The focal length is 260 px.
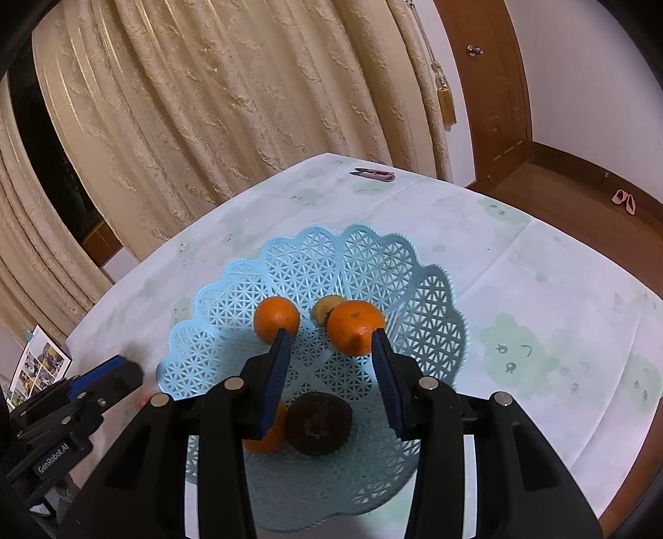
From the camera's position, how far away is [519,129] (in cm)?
131.7

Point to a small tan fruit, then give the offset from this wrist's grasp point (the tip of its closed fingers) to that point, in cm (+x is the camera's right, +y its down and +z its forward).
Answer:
(325,306), offset (-0.3, -1.1, 5.9)

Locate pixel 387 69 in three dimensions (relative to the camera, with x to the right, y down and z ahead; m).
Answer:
(0.194, -0.668, 0.627)

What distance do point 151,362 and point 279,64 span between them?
0.82 metres

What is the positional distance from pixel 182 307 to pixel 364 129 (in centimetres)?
76.1

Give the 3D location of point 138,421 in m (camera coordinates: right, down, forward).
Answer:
(-0.057, 0.045, 0.050)

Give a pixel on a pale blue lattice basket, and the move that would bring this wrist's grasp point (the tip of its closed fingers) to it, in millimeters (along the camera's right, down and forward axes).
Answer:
(373, 256), offset (32, -48, 60)

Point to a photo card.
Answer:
(39,369)

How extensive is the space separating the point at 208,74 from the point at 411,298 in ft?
2.47

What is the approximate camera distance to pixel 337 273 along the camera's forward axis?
21.2 cm

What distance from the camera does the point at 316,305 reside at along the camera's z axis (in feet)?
0.65

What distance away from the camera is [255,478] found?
0.12m

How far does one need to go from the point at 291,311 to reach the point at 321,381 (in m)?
0.06

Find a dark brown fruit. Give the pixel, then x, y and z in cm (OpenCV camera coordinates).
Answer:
(319,422), at (-0.5, 8.5, 12.6)

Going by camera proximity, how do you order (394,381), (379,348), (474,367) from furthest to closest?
(474,367) → (379,348) → (394,381)

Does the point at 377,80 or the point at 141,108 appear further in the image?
the point at 377,80

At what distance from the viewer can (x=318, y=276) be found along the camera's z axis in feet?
0.72

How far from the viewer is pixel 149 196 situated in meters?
0.57

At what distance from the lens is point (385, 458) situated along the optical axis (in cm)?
9.7

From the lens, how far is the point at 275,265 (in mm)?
226

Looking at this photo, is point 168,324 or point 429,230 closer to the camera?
point 429,230
